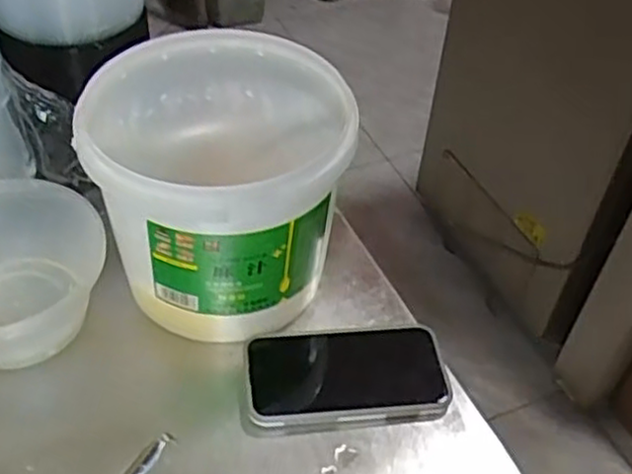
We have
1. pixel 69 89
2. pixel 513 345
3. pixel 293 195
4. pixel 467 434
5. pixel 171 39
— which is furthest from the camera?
pixel 513 345

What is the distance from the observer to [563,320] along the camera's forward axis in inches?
63.03

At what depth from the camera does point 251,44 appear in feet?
2.144

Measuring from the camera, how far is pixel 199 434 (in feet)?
1.938

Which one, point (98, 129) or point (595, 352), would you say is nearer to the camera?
point (98, 129)

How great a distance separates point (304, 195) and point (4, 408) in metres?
0.304

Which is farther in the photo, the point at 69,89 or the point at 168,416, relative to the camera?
the point at 69,89

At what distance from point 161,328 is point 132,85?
217mm

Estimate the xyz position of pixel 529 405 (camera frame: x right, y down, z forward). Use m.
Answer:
(0.450, 0.355, 1.574)

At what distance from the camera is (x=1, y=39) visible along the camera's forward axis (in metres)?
0.704

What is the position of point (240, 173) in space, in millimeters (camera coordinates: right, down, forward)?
(-75, -63, 729)

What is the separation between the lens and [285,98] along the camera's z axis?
0.686 m

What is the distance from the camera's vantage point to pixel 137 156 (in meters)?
0.655

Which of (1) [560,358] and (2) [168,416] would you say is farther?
(1) [560,358]

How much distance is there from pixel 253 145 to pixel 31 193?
21.3cm

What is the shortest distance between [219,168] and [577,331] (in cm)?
106.2

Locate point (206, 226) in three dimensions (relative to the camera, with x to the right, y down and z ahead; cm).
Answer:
(-7.8, -0.7, 52.0)

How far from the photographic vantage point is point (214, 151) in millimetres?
715

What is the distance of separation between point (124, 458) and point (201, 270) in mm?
161

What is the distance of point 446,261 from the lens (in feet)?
6.147

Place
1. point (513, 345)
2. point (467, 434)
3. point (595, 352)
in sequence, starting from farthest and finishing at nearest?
point (513, 345) > point (595, 352) > point (467, 434)

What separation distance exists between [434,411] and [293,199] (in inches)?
8.24

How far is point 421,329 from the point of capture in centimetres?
64.6
